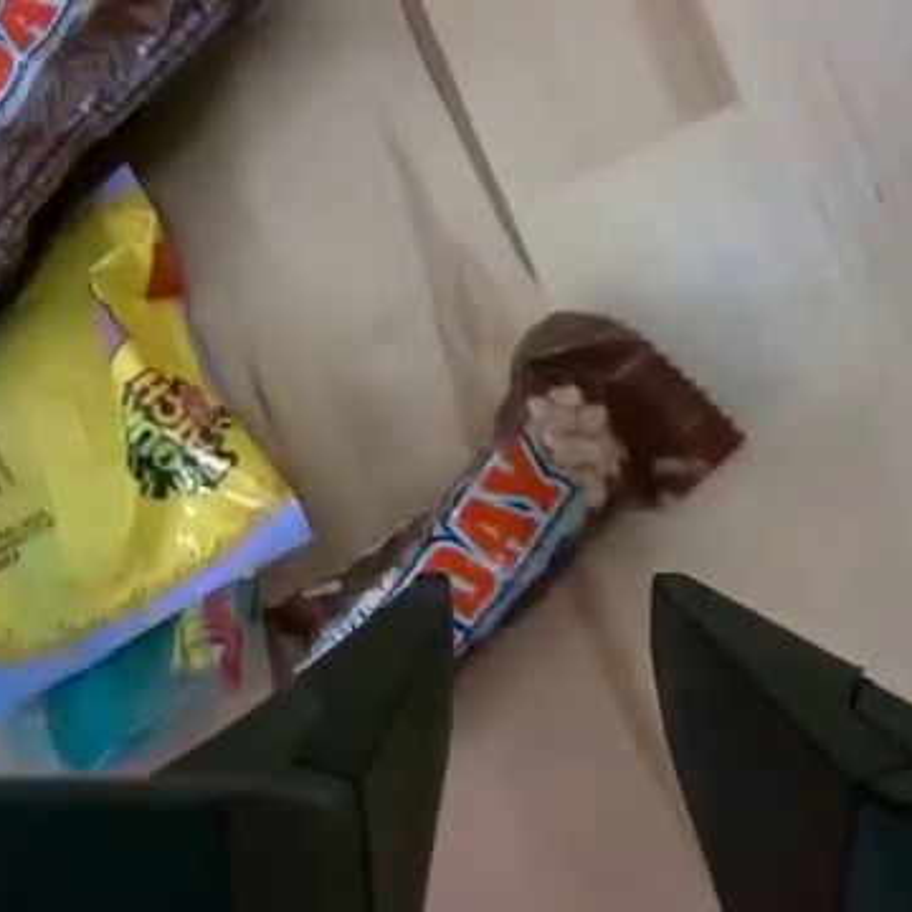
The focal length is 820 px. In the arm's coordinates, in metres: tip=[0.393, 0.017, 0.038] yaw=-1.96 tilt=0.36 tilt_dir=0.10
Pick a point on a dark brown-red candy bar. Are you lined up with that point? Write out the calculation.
Dark brown-red candy bar: pixel (611, 434)
Spot straight below the gripper: (567, 579)
Offset right in the picture ≈ 0.007 m
Offset up in the picture ≈ 0.023 m
Picture right, in the arm's axes = (cos(yaw), sin(yaw)) = (cos(-1.96), sin(-1.96)) = (-0.379, -0.925)
Picture up, in the arm's axes = (-sin(yaw), cos(yaw)) = (0.925, -0.379)
Move = offset right × picture right + offset up × picture up = 0.007 × (-0.379, -0.925) + 0.023 × (0.925, -0.379) = (0.019, -0.015) m
New position = tip + move = (0.393, 0.017) + (0.019, -0.015) = (0.412, 0.002) m
Distance to move = √(0.019² + (-0.015)²) = 0.024 m
Lined up (within 0.02 m)? 0.024 ≥ 0.02, so no
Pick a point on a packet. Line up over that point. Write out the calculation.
Packet: pixel (95, 497)
Spot straight below the gripper: (567, 579)
Offset right in the picture ≈ -0.084 m
Offset up in the picture ≈ 0.012 m
Picture right, in the arm's axes = (cos(yaw), sin(yaw)) = (cos(-1.96), sin(-1.96)) = (-0.379, -0.925)
Picture up, in the arm's axes = (-sin(yaw), cos(yaw)) = (0.925, -0.379)
Move = offset right × picture right + offset up × picture up = -0.084 × (-0.379, -0.925) + 0.012 × (0.925, -0.379) = (0.043, 0.073) m
New position = tip + move = (0.393, 0.017) + (0.043, 0.073) = (0.436, 0.090) m
Distance to move = √(0.043² + 0.073²) = 0.085 m
Lined up before the move (within 0.02 m)? 0.085 ≥ 0.02, so no
